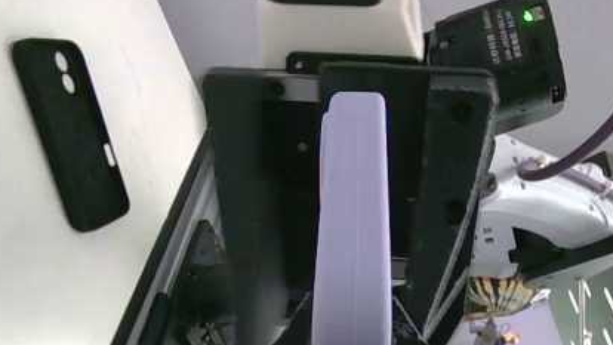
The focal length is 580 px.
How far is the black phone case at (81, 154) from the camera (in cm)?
44.1
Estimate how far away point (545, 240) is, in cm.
53.0
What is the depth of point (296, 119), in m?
0.208
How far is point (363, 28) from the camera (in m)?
0.200
